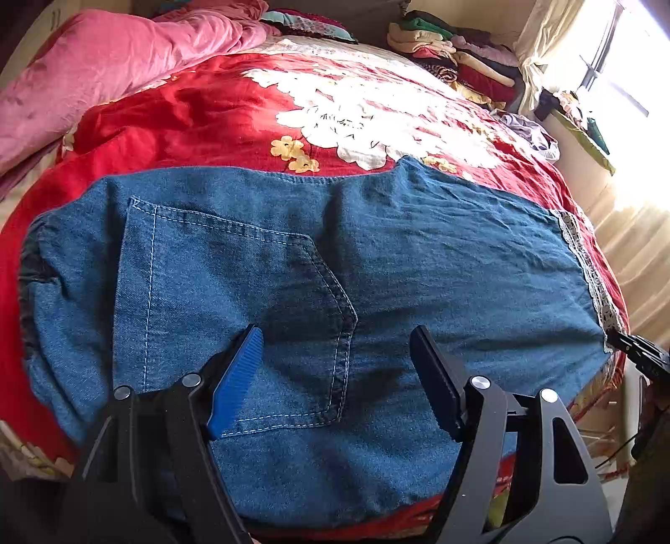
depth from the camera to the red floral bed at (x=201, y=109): 0.203 meters
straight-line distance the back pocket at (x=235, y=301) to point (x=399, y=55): 1.914 meters
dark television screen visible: no
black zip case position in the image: not in this picture
